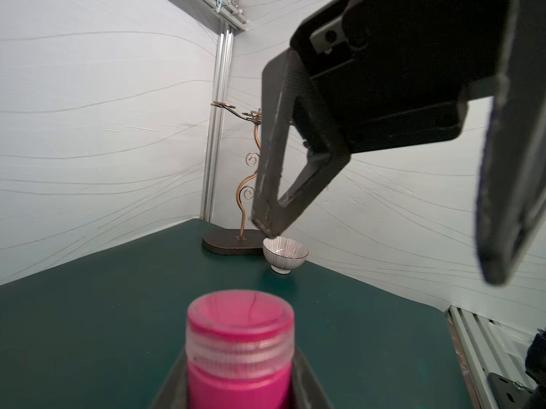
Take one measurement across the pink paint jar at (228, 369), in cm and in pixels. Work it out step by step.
Real size ~ 3.1 cm
Edge pixels: (187, 369), (290, 369)
Apparent size = 290 - 187 = 103 px
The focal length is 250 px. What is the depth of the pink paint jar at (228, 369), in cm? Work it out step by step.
Depth = focal length * real size / apparent size = 250 * 3.1 / 103 = 7.5 cm
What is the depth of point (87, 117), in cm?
48.3
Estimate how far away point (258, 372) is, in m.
0.070
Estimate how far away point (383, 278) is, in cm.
65.6
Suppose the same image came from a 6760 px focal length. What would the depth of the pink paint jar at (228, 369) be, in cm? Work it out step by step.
Depth = focal length * real size / apparent size = 6760 * 3.1 / 103 = 203.5 cm
